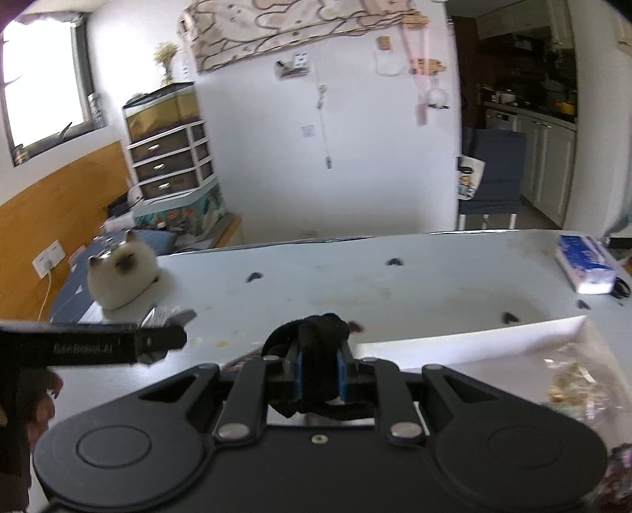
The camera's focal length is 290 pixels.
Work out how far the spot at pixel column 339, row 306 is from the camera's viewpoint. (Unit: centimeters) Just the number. 44.7
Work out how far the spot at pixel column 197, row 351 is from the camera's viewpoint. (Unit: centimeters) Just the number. 39.9
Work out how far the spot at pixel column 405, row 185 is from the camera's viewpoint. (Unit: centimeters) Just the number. 129.9
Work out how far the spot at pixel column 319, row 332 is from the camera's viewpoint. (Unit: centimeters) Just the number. 12.8
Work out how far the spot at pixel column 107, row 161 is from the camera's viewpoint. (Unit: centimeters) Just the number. 114.3
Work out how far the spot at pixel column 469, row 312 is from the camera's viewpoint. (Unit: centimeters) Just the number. 39.1
